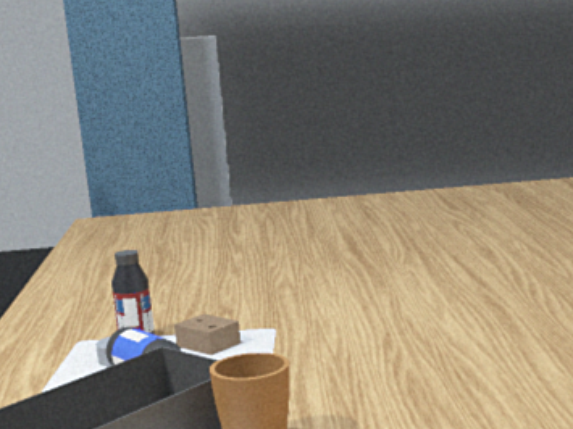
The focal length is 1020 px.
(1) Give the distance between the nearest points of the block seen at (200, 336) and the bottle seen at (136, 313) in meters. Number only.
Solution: 0.043
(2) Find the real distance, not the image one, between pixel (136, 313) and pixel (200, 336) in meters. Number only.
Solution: 0.099
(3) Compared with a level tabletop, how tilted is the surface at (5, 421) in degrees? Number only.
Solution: 90
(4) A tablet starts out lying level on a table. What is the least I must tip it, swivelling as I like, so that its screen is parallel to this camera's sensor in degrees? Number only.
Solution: 79
